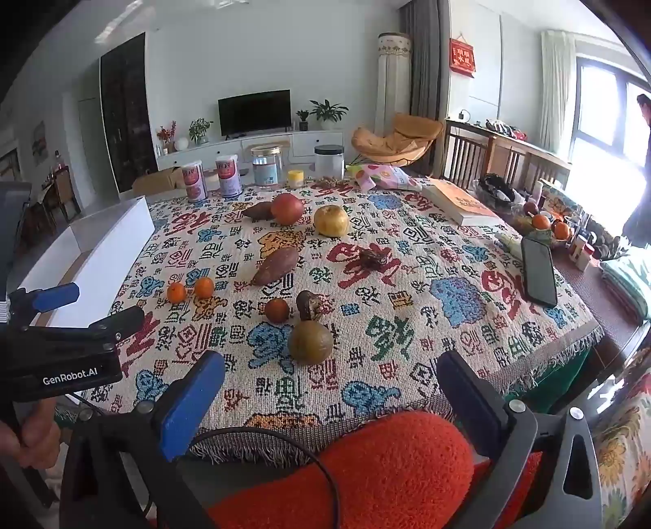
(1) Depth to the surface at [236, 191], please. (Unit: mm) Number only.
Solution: 661
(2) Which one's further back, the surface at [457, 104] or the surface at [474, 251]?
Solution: surface at [457, 104]
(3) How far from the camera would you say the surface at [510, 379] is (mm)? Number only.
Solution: 239
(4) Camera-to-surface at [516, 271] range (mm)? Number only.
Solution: 395
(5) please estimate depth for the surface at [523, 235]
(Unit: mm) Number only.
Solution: 630
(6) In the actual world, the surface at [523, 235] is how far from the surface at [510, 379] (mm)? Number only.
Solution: 625
